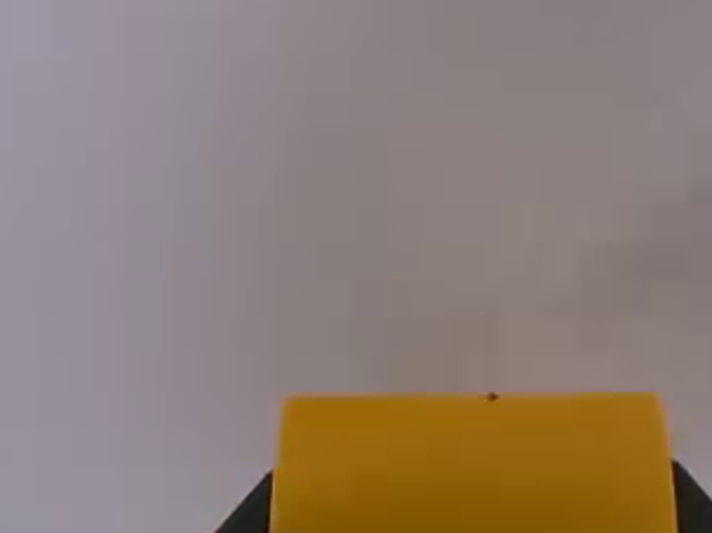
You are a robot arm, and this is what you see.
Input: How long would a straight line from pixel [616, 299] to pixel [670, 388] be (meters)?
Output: Straight line: 0.018 m.
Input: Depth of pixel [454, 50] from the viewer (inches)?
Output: The depth is 4.3 in.
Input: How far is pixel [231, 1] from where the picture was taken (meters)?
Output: Roughly 0.108 m from the viewpoint.
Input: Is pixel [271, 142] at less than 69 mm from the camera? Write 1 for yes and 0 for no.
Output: 0
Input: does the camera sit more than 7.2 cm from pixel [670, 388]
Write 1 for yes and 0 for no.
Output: 1
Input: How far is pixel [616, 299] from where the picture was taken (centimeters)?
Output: I'd say 12.4 cm.
